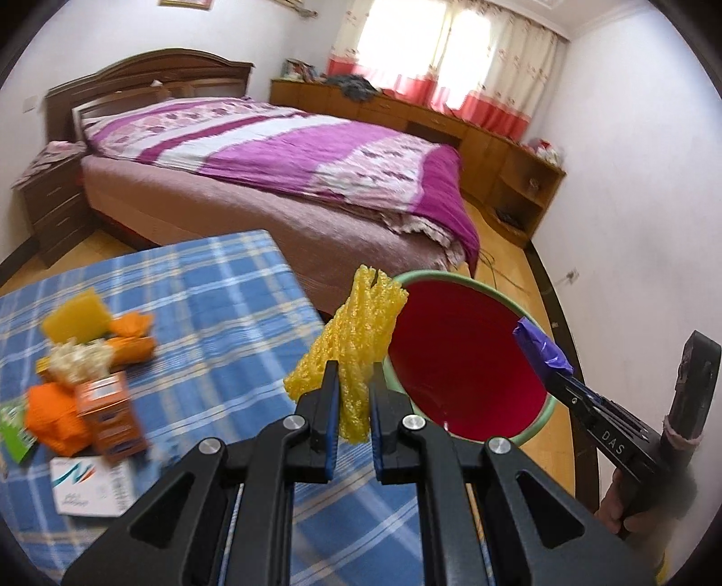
viewer distance to the checked table at [217, 289]: 297 millimeters
red bin position in the image: [465, 361]
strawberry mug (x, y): strawberry mug not visible
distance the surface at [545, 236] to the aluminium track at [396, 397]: not visible
the surface at [557, 244] z-depth: 1559 millimeters
